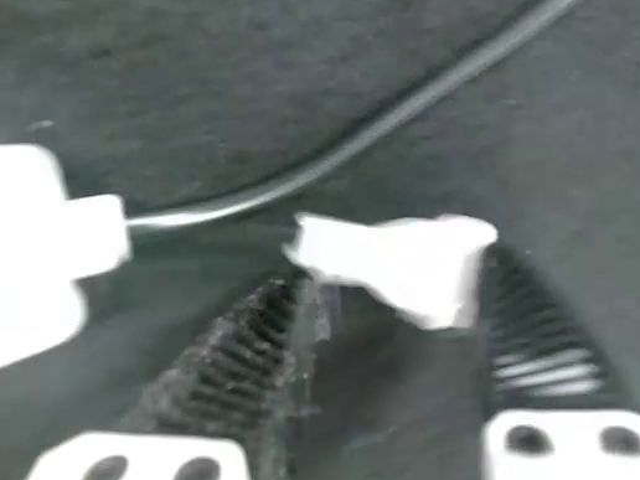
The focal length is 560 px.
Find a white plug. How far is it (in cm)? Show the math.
Position in the image: (391, 249)
Edge pixels: (305, 271), (477, 272)
Apparent span = √((477 − 305)² + (272 − 271)²) = 172 px
Actual span ≈ 3.5 cm
Depth = focal length × actual span / apparent span = 560 × 3.5 / 172 = 11.4 cm
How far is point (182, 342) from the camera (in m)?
0.109
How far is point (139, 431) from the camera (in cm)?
7.8
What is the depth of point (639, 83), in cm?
13.6
